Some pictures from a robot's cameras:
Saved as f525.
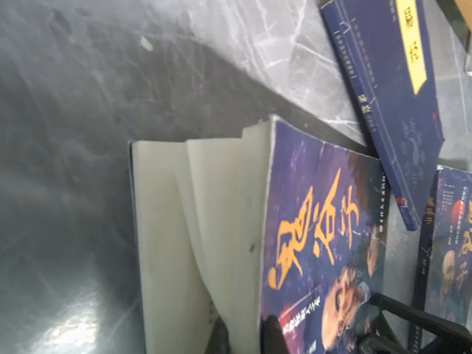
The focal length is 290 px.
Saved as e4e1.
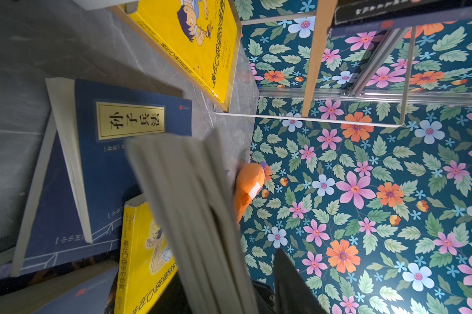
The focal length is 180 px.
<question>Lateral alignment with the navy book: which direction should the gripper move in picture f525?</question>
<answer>right</answer>
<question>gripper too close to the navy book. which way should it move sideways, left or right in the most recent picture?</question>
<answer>right</answer>
